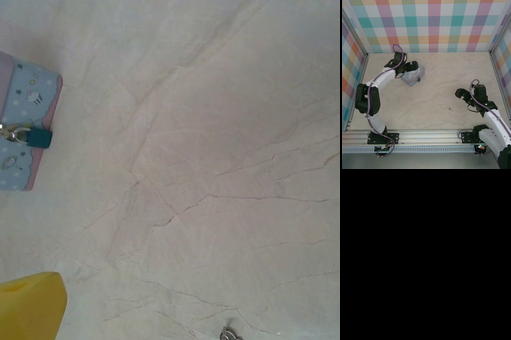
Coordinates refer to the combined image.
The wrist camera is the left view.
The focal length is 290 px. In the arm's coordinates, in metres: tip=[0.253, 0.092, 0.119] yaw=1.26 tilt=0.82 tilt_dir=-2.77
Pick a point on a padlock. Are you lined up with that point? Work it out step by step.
Padlock: at (37, 136)
Going straight down, the gripper lands at: (305, 251)
Gap right in the picture: about -0.325 m
Gap up in the picture: about 0.130 m
Picture right, in the arm's axes = (cos(yaw), sin(yaw)) = (cos(1.26), sin(1.26)) = (0.306, 0.952)
Picture up, in the arm's axes = (-sin(yaw), cos(yaw)) = (-0.952, 0.306)
Move = gap right * picture right + gap up * picture up = -0.325 * (0.306, 0.952) + 0.130 * (-0.952, 0.306) = (-0.223, -0.270) m
Target = tip + move = (0.253, 0.092) + (-0.223, -0.270) = (0.030, -0.178) m
Length of the move = sqrt((-0.223)^2 + (-0.270)^2) = 0.350 m
Lined up (within 0.02 m)? 0.350 >= 0.02, so no
